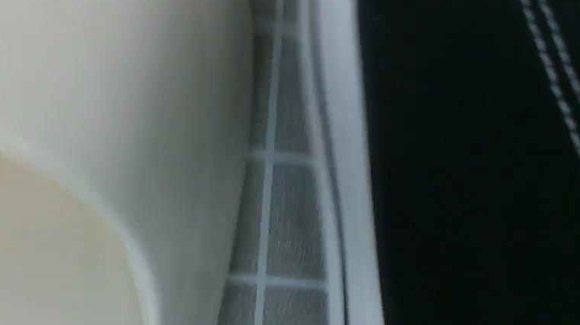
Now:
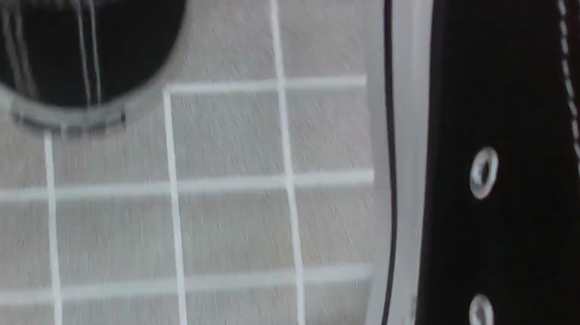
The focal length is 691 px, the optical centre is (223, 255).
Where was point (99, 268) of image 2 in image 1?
out of view
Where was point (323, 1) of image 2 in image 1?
out of view
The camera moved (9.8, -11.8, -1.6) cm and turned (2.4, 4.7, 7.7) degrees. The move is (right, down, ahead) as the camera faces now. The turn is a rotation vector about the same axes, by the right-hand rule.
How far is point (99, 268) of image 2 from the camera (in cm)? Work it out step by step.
In image 1: out of view, so can't triangulate
Depth by eye ≈ 26.6 cm
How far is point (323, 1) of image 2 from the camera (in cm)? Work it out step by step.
In image 1: out of view, so can't triangulate
Depth by eye ≈ 28.9 cm
